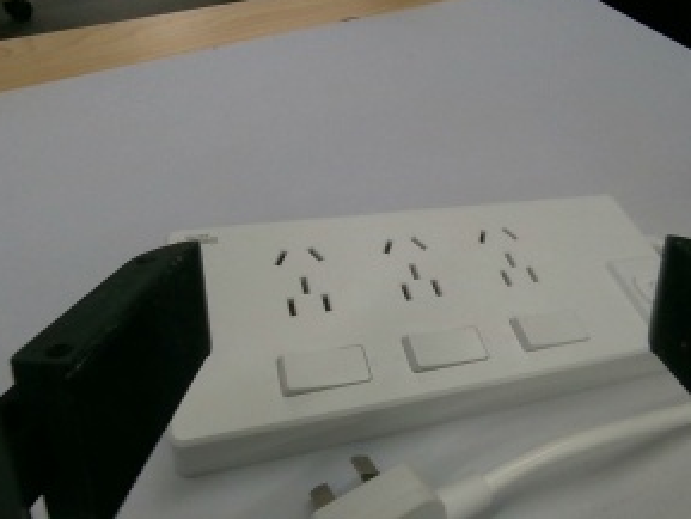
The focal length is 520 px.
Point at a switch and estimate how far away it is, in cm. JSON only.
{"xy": [331, 369], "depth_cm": 17.2}
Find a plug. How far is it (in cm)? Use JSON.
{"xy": [390, 496], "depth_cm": 13.9}
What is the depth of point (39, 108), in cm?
27.7
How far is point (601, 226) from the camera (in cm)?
24.6
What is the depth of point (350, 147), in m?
0.296
